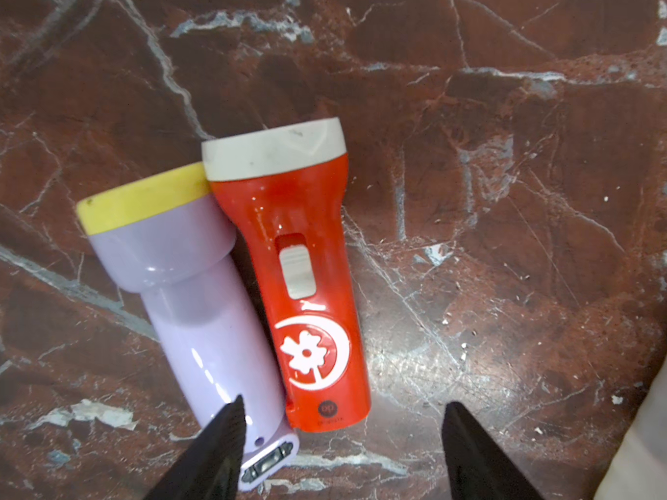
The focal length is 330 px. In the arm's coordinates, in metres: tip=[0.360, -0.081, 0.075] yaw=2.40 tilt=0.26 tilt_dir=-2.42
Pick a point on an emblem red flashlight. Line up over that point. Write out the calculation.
Emblem red flashlight: at (278, 174)
Where the gripper would land: (340, 355)
Error right in the image ~ -0.018 m
Error up in the image ~ 0.065 m
Image right, in the arm's axes = (cos(yaw), sin(yaw)) = (cos(2.40), sin(2.40)) = (-0.737, 0.675)
Image up, in the arm's axes = (-sin(yaw), cos(yaw)) = (-0.675, -0.737)
Move = error right * image right + error up * image up = -0.018 * (-0.737, 0.675) + 0.065 * (-0.675, -0.737) = (-0.031, -0.060) m
New position = tip + move = (0.360, -0.081) + (-0.031, -0.060) = (0.329, -0.141) m
Length of the move = sqrt((-0.031)**2 + (-0.060)**2) = 0.068 m
Lined up before moving (within 0.02 m)? 0.068 >= 0.02, so no
